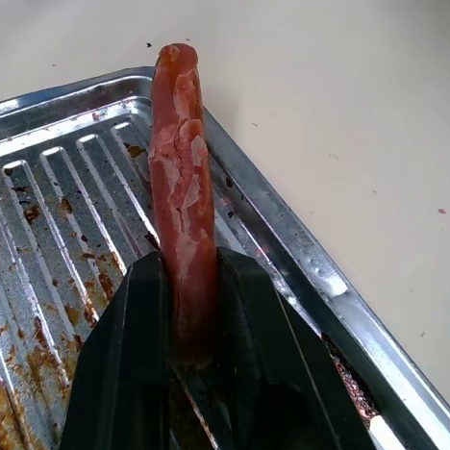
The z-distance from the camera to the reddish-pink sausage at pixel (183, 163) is 99 millimeters.
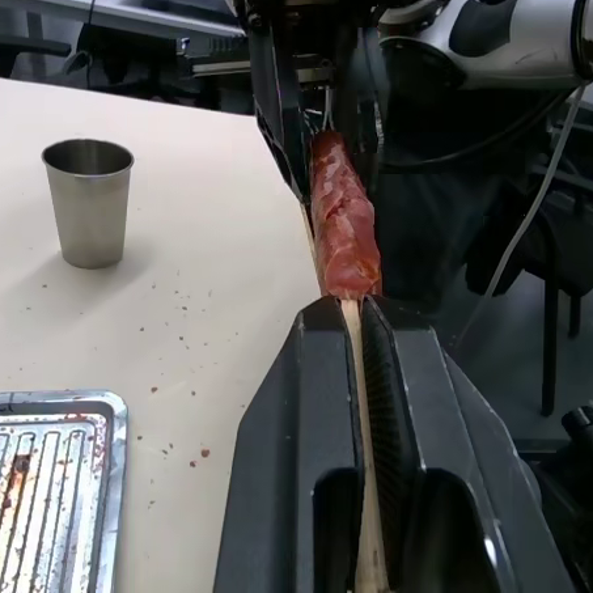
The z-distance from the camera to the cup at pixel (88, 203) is 345 millimeters.
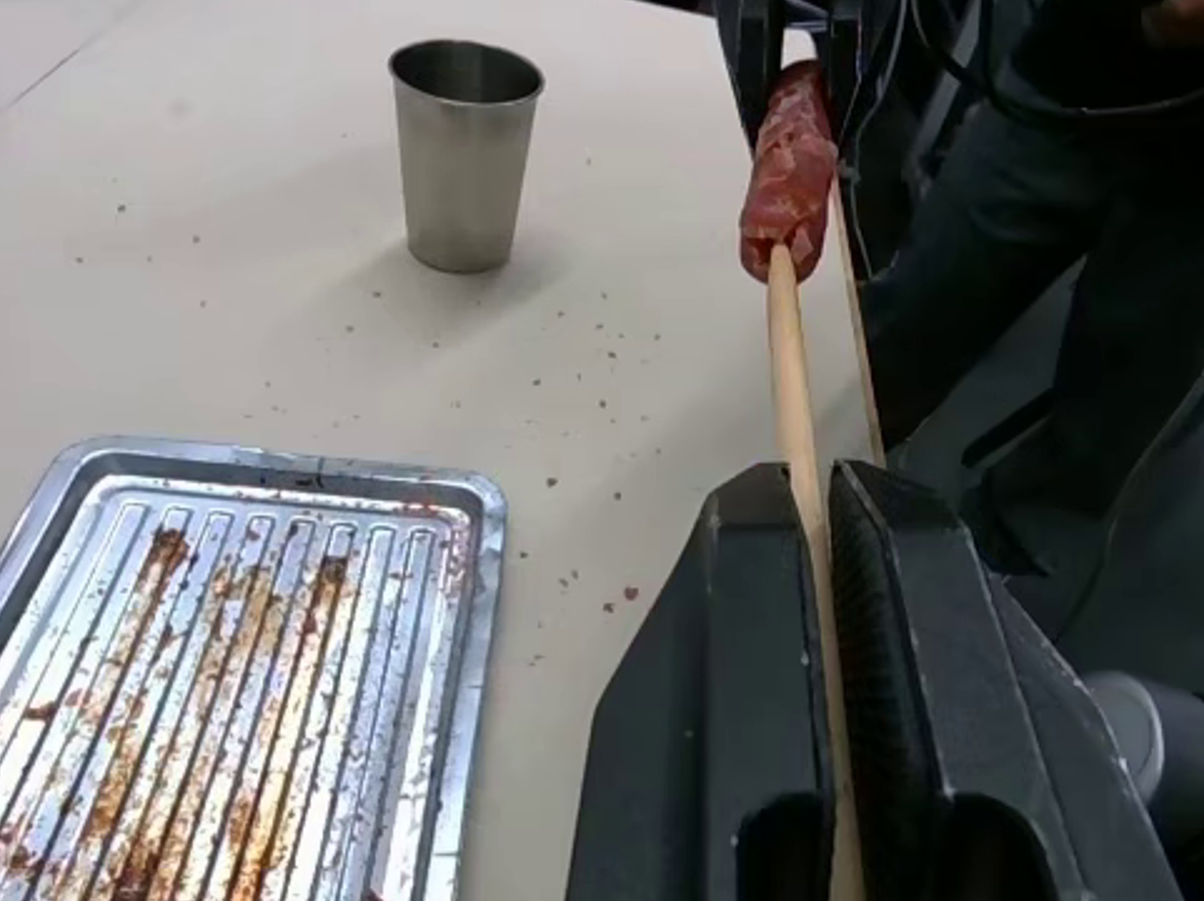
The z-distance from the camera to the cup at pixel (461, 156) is 413 millimeters.
